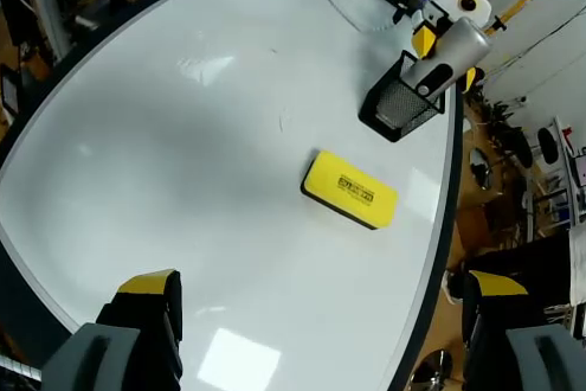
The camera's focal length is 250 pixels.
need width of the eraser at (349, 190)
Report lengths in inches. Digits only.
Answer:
2.1
